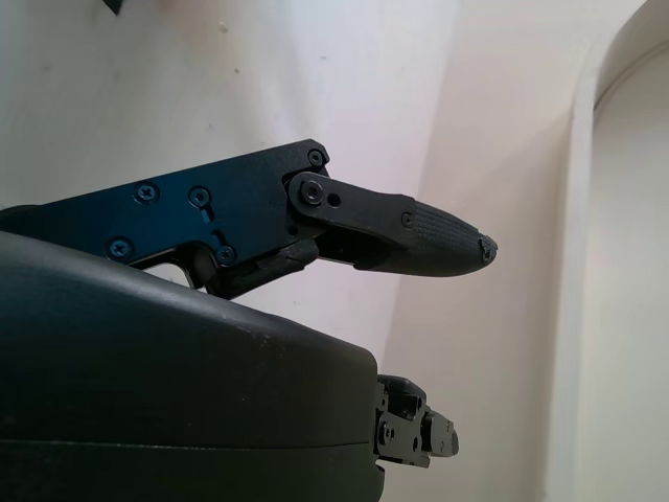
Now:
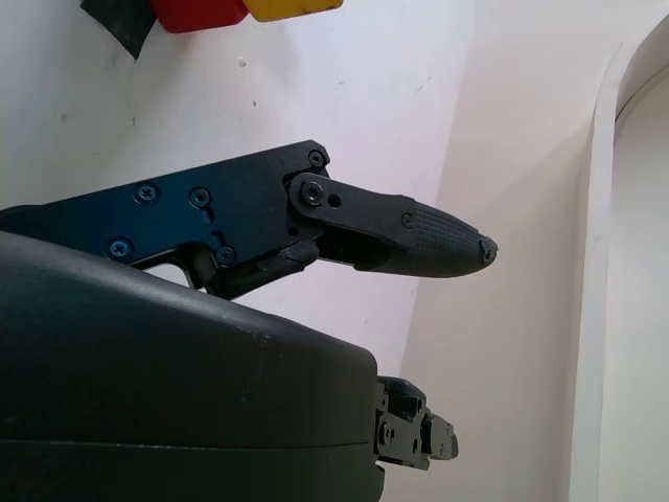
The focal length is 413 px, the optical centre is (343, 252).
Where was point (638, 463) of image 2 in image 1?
[613, 438]
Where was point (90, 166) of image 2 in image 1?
[72, 120]
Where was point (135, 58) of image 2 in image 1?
[115, 13]
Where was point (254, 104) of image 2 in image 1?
[236, 71]
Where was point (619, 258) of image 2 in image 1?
[597, 242]
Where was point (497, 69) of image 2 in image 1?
[480, 56]
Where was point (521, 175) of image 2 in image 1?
[503, 161]
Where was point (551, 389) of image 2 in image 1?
[532, 369]
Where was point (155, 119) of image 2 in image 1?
[137, 78]
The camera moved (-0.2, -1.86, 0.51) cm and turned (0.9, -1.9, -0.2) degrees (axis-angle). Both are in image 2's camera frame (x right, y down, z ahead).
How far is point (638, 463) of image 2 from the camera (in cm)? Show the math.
In image 1: (613, 438)
Lens distortion: small
Without the rotation = (613, 438) rotated by (-0.9, 1.9, 0.2) degrees = (634, 451)
Parallax in y = 451 − 463 = -12 px
Pixels from centre = 451 − 252 = 199 px
Depth = (focal length × move down − pixels from centre × move ahead) / parallax = (413 × (-1.86) − 199 × 0.51) / (-12) = (-768.18 − 101.49) / (-12) = -869.67 / (-12) = 72.5 cm
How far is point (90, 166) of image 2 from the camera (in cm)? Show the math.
In image 1: (72, 120)
Lens distortion: small
Without the rotation = (72, 120) rotated by (-0.9, 1.9, 0.2) degrees = (93, 129)
Parallax in y = 129 − 166 = -37 px
Pixels from centre = 129 − 252 = -123 px
Depth = (focal length × move down − pixels from centre × move ahead) / parallax = (413 × (-1.86) − (-123) × 0.51) / (-37) = (-768.18 − (-62.73)) / (-37) = -705.45 / (-37) = 19.1 cm
